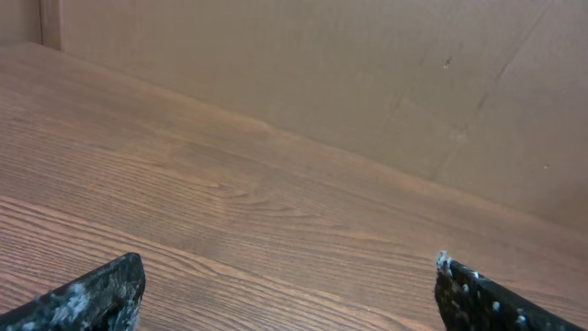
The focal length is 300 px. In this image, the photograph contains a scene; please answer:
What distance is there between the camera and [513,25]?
50.4 cm

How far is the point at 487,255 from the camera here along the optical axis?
46.2cm

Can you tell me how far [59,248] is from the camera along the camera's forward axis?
0.836 feet

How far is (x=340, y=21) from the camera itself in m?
0.529

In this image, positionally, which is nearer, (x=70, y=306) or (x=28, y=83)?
(x=70, y=306)

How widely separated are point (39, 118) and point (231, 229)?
30.9 cm

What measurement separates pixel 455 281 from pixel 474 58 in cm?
57.4

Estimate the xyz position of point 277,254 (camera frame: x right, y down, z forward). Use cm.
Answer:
(-2.0, 9.7, 32.9)

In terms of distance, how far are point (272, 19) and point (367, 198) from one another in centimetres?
35.9

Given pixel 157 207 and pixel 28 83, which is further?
pixel 28 83

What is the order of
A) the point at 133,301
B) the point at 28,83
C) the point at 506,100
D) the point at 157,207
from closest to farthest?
1. the point at 133,301
2. the point at 157,207
3. the point at 28,83
4. the point at 506,100

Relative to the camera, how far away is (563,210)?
654 millimetres

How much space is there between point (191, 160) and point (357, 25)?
14.53 inches

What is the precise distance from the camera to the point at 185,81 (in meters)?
0.605

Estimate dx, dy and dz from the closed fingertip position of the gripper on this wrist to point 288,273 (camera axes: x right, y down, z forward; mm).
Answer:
(-5, 79, 217)

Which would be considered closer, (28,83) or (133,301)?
(133,301)

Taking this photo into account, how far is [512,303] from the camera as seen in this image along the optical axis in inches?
2.61

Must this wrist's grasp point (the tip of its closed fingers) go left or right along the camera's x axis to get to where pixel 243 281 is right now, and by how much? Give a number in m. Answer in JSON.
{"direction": "left", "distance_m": 0.049}

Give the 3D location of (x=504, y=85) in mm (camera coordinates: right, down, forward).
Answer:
(390, -150, 549)

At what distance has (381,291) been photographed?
1.084ft

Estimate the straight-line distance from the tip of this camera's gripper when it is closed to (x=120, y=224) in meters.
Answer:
0.266

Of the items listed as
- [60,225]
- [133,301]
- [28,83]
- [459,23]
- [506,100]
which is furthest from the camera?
[506,100]

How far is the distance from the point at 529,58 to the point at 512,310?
63.0 cm

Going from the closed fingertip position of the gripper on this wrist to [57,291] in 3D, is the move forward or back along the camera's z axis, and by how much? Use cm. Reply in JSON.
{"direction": "back", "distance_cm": 2.9}

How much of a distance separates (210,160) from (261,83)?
0.224m

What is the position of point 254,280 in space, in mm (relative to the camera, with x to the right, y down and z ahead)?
(-39, 112, 291)

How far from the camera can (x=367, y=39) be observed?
1.763ft
